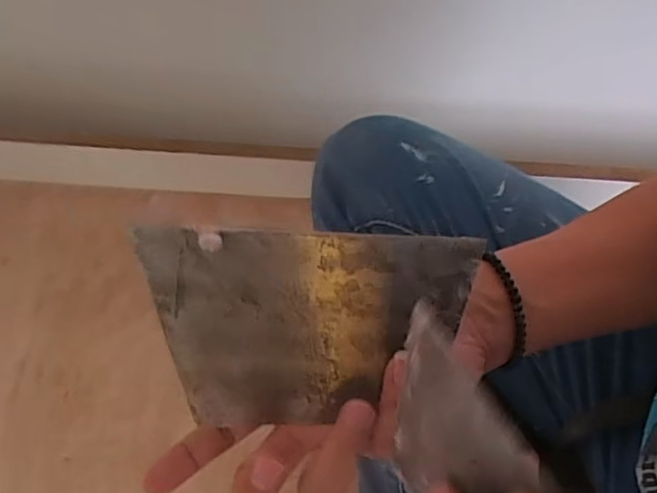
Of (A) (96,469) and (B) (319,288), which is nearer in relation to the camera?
(B) (319,288)

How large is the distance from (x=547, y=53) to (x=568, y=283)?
370mm

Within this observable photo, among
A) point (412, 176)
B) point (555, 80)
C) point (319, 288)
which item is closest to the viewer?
point (319, 288)

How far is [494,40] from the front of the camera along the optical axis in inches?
24.43

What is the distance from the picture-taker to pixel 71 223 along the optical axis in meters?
0.753

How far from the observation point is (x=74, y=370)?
701 mm

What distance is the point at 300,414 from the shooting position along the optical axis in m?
0.300

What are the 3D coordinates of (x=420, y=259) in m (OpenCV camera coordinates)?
(0.042, 0.006, 0.270)

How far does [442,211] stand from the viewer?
469 millimetres

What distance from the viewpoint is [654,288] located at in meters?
0.351

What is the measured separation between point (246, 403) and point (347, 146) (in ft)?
0.919

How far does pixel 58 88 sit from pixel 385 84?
359 millimetres

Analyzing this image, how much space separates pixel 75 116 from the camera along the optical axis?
81.3 centimetres

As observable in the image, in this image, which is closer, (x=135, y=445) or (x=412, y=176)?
(x=412, y=176)

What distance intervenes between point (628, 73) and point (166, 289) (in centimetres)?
54.6

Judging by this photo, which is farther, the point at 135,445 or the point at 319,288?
the point at 135,445

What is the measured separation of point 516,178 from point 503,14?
0.184 metres

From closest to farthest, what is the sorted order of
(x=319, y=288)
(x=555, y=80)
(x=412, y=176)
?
(x=319, y=288) < (x=412, y=176) < (x=555, y=80)

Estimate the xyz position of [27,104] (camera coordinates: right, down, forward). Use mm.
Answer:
(-323, -150, 806)

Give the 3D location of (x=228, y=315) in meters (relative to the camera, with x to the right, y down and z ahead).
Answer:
(-0.041, 0.032, 0.282)

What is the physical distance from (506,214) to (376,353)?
23.3 centimetres

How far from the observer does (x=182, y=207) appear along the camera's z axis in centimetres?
73.2

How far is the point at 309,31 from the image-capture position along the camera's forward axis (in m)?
0.656
